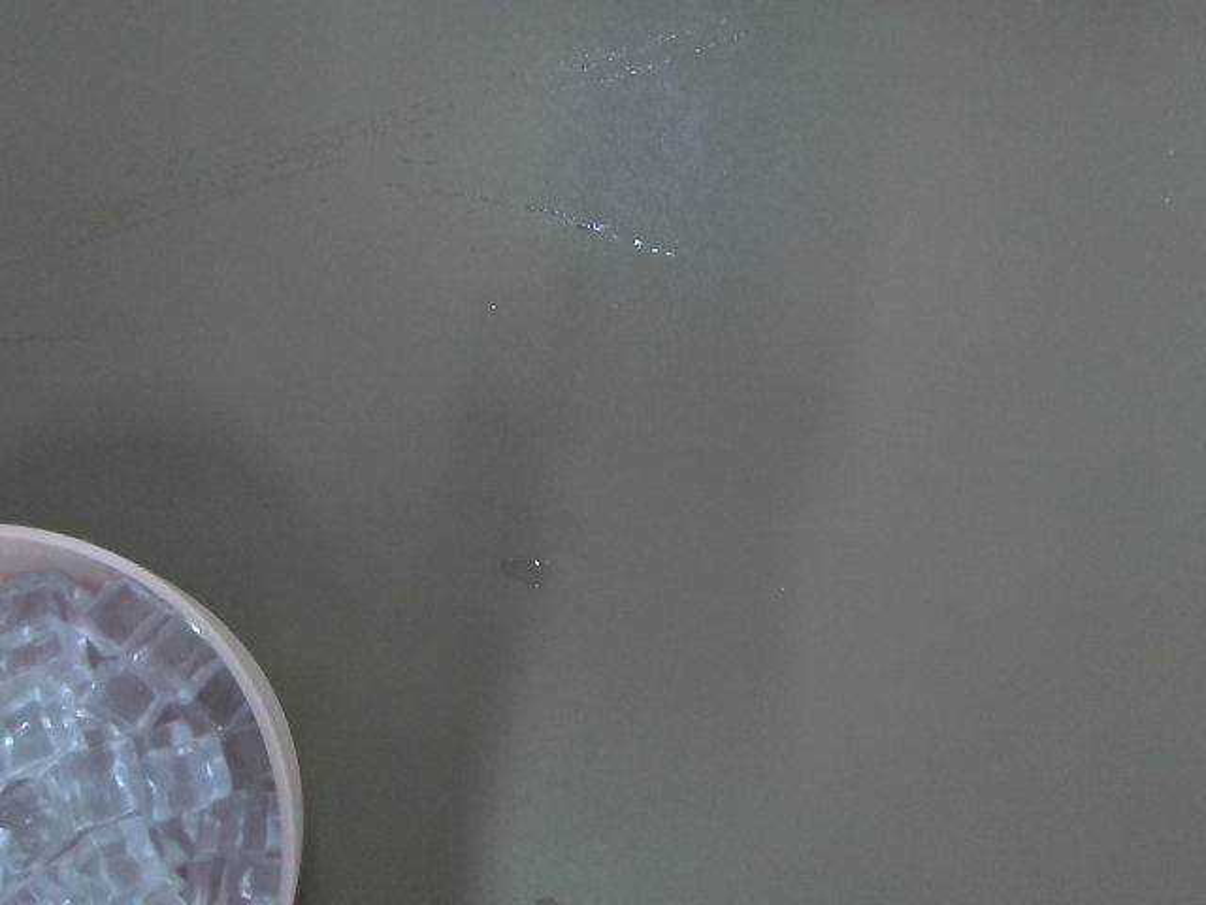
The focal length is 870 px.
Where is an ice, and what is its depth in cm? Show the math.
Location: (185, 773)
Endpoints: (177, 744), (195, 810)
Apparent size = sqrt((195 - 177)^2 + (810 - 744)^2) = 68 px
True size: about 2.3 cm
Depth = focal length * true size / apparent size = 870 * 2.3 / 68 = 29.4 cm
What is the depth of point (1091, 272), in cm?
40.0
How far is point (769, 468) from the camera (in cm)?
37.8
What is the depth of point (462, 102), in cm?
39.5
